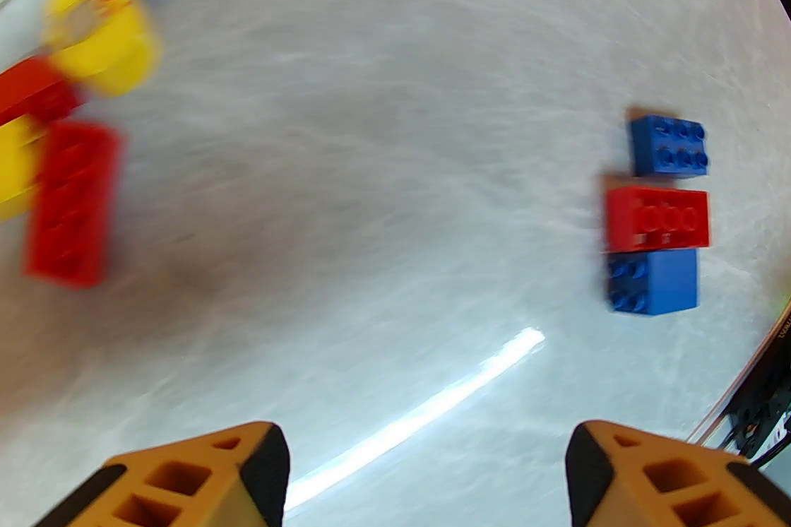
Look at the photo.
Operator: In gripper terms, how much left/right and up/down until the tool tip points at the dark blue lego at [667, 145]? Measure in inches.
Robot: It needs 5.8 inches to the right and 0.3 inches up.
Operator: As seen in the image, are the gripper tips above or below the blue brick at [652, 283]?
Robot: The gripper tips appear below the blue brick at [652, 283] in the image.
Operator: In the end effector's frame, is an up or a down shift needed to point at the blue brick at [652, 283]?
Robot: In the tool frame, the vertical direction toward the blue brick at [652, 283] is down.
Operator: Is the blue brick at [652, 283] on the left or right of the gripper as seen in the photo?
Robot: That's right.
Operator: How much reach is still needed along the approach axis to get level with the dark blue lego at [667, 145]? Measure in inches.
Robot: Roughly 5.9 inches.
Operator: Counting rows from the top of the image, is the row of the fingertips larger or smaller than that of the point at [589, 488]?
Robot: The row number is smaller for the fingertips.
